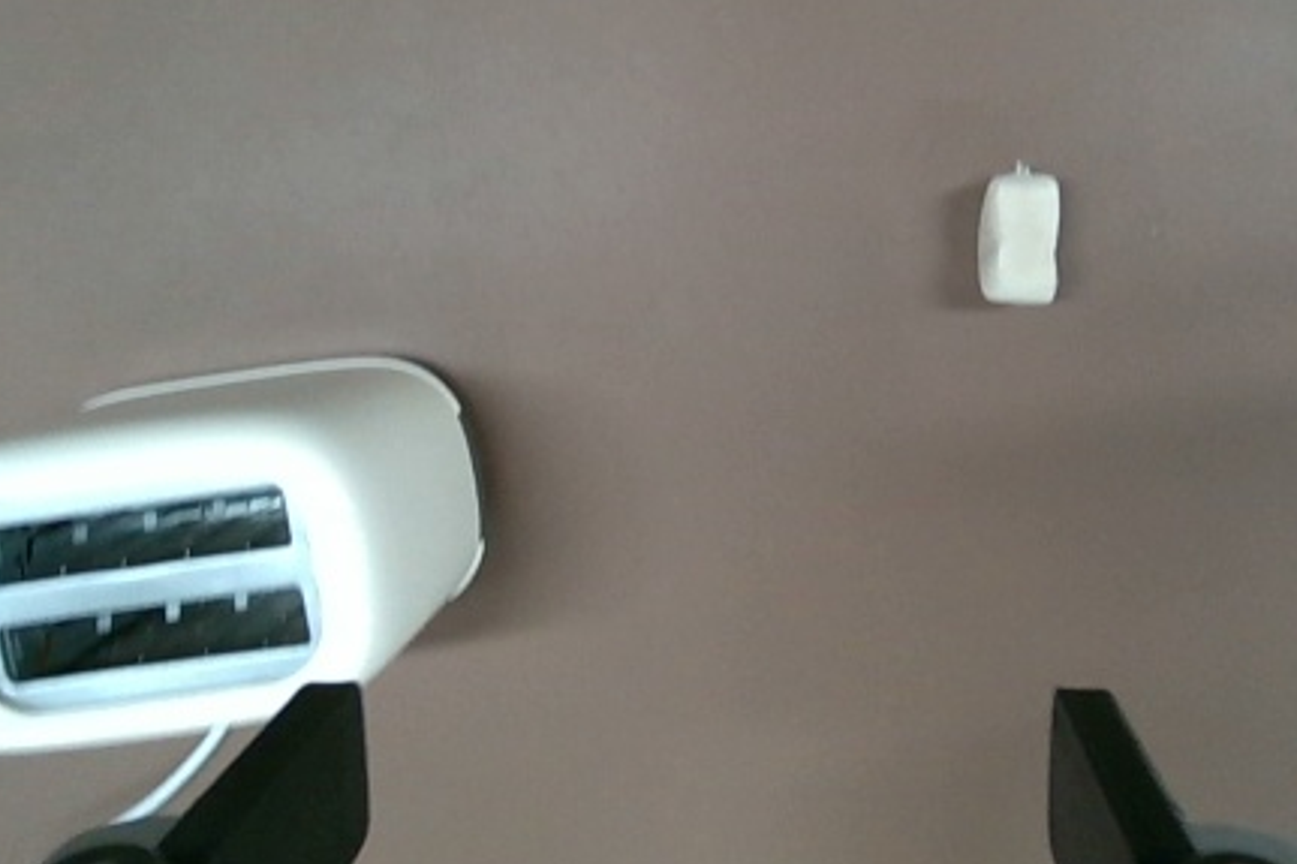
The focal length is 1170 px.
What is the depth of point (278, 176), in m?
0.609
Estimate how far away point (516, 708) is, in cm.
63.6
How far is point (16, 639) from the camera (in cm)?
48.3
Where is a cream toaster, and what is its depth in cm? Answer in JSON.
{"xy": [136, 561], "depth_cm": 49.5}
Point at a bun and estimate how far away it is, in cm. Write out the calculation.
Position in the image: (1024, 236)
Edges: (1018, 164), (1018, 305)
Size in the image = 305 − 164 = 141 px
True size ≈ 7.0 cm
Depth = focal length × true size / size in the image = 1170 × 7.0 / 141 = 58.1 cm
